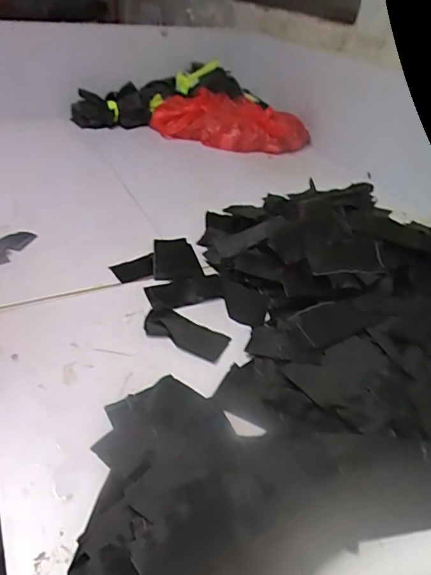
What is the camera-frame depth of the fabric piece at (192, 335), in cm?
59.2
